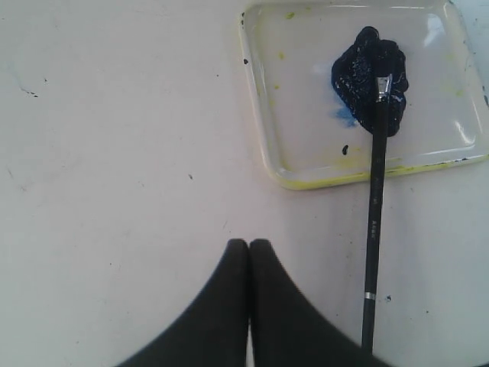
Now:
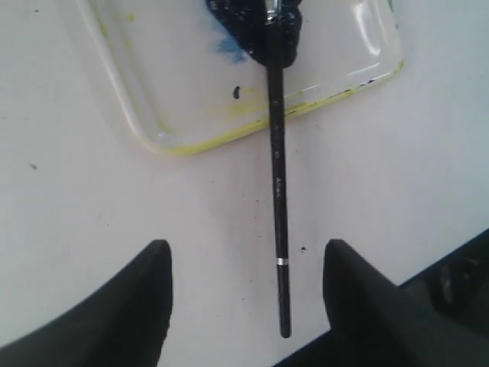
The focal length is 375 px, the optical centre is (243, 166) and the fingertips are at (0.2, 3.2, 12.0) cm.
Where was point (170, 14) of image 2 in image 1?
[303, 87]
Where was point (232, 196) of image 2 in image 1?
[330, 232]
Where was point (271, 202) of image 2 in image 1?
[364, 244]
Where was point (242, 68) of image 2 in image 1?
[352, 132]
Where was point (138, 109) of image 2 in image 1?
[270, 148]
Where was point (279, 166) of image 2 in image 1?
[376, 211]
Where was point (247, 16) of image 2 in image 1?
[361, 94]
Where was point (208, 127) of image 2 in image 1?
[319, 171]
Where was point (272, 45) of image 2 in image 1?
[379, 118]
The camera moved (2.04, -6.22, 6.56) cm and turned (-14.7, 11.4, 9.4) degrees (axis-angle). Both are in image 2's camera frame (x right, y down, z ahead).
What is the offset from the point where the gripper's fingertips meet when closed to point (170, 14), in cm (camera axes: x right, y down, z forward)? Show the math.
Match in image 1: (303, 87)
Lens distortion: small
With the camera's turn undone = (303, 87) rotated by (14.7, -11.4, -9.4) degrees = (207, -24)
Disparity in y = -24 − 14 = -38 px
Pixels from centre = -24 − 166 = -190 px
Depth = (focal length × move down − pixels from centre × move ahead) ÷ disparity = (375 × (-6.22) − (-190) × 6.56) ÷ (-38) = (-2332.5 − (-1246.4)) ÷ (-38) = -1086.1 ÷ (-38) = 28.6 cm
Right of the camera = (x − centre x) × depth ÷ focal length = (170 − 243) × 28.6 ÷ 375 = -5.6 cm
Down from the camera = (y − centre y) × depth ÷ focal length = (14 − 166) × 28.6 ÷ 375 = -11.6 cm
From the fingertips = (right, down, depth) − fingertips = (-5.6, -11.6, 28.6) − (0.2, 3.2, 12.0) = (-5.8, -14.8, 16.6) cm
Would closing now pinch that exact spot? no
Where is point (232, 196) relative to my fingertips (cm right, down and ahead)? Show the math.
Match in image 1: (330, 232)
Lens distortion: small
With the camera's turn undone = (330, 232) rotated by (14.7, -11.4, -9.4) degrees = (255, 126)
Disparity in y = 126 − 196 = -70 px
Pixels from centre = 126 − 166 = -40 px
Depth = (focal length × move down − pixels from centre × move ahead) ÷ disparity = (375 × (-6.22) − (-40) × 6.56) ÷ (-70) = (-2332.5 − (-262.4)) ÷ (-70) = -2070.1 ÷ (-70) = 29.6 cm
Right of the camera = (x − centre x) × depth ÷ focal length = (232 − 243) × 29.6 ÷ 375 = -0.9 cm
Down from the camera = (y − centre y) × depth ÷ focal length = (196 − 166) × 29.6 ÷ 375 = 2.4 cm
From the fingertips = (right, down, depth) − fingertips = (-0.9, 2.4, 29.6) − (0.2, 3.2, 12.0) = (-1.1, -0.8, 17.6) cm
Would closing now pinch that exact spot? no
